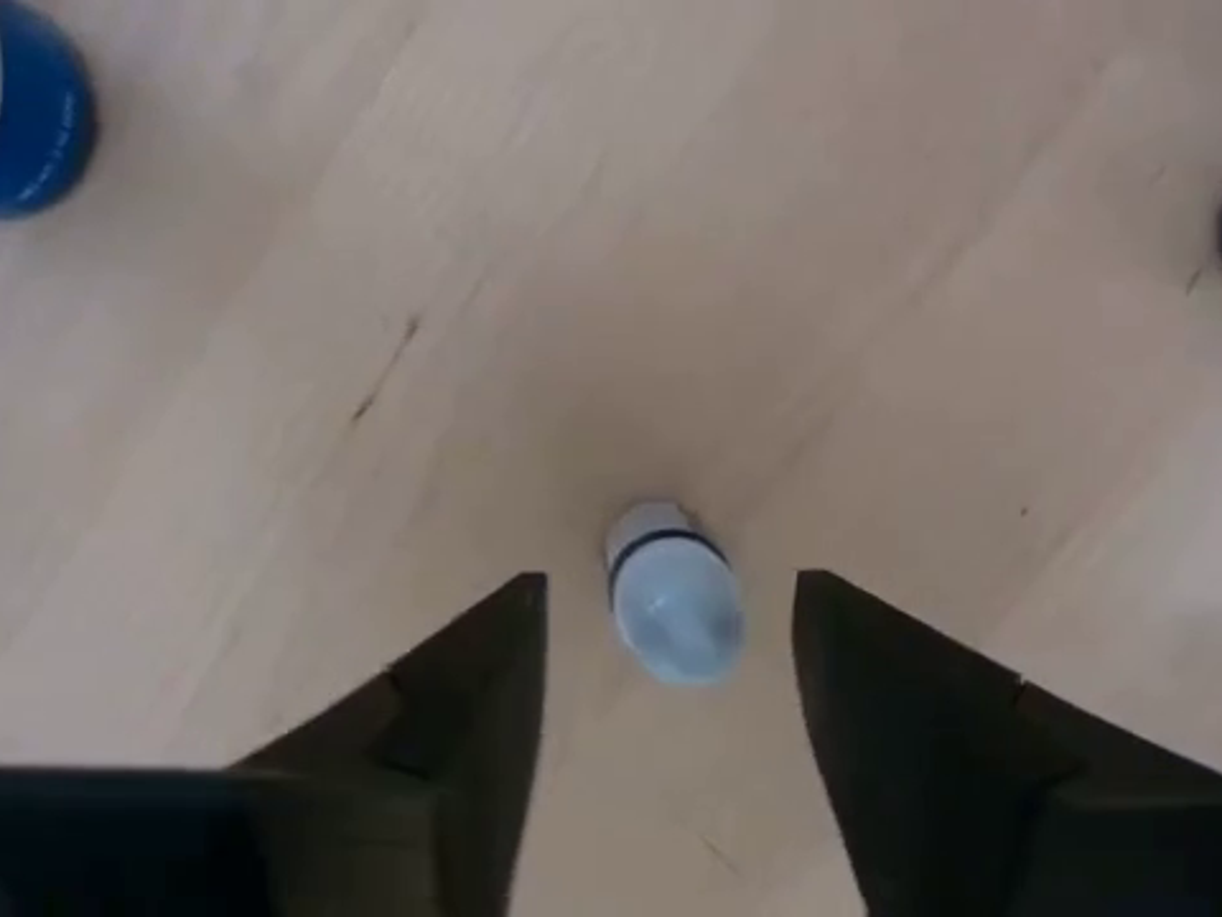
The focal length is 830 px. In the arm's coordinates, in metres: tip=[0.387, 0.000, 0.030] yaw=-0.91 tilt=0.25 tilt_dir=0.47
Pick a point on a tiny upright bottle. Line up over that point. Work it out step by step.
Tiny upright bottle: at (673, 589)
Where the gripper would land: (656, 611)
Gap right in the image: about 0.002 m
Gap up in the image: about 0.003 m
Image right, in the arm's axes = (cos(yaw), sin(yaw)) = (cos(-0.91), sin(-0.91)) = (0.614, -0.790)
Image up, in the arm's axes = (-sin(yaw), cos(yaw)) = (0.790, 0.614)
Move = gap right * image right + gap up * image up = 0.002 * (0.614, -0.790) + 0.003 * (0.790, 0.614) = (0.004, 0.000) m
Goal = tip + move = (0.387, 0.000) + (0.004, 0.000) = (0.391, 0.000) m
Length of the move = sqrt(0.004^2 + 0.000^2) = 0.004 m
Lined up before moving (within 0.02 m)? 0.004 < 0.02, so yes
